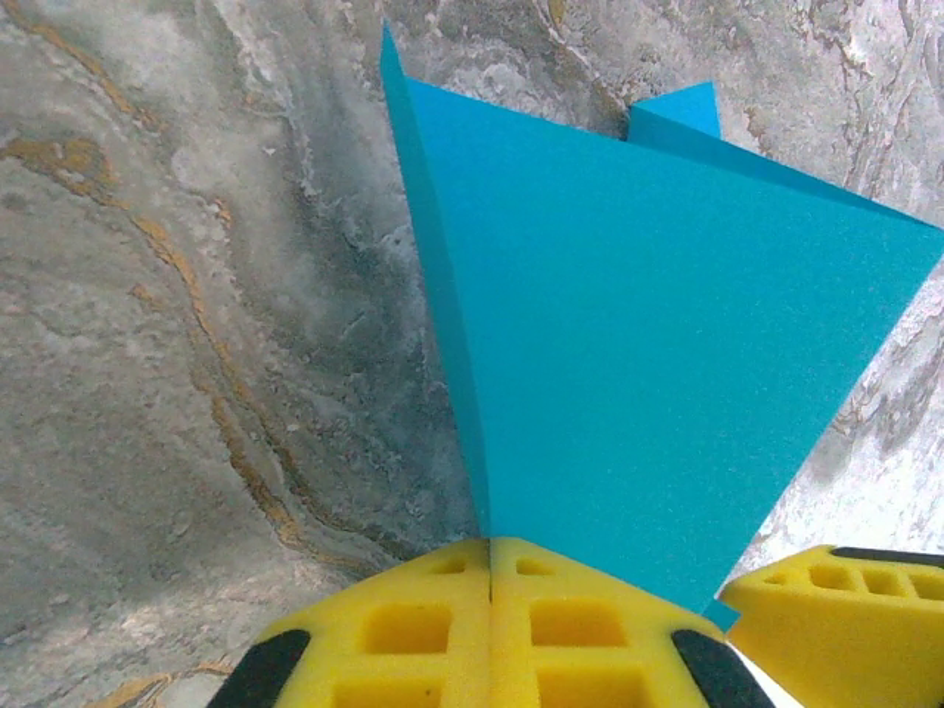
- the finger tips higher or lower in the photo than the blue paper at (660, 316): lower
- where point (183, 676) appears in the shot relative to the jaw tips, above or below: below
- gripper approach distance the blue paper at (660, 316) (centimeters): 2.1
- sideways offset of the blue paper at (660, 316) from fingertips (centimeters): right 2.9
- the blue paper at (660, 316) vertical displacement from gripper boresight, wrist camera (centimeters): up 3.6
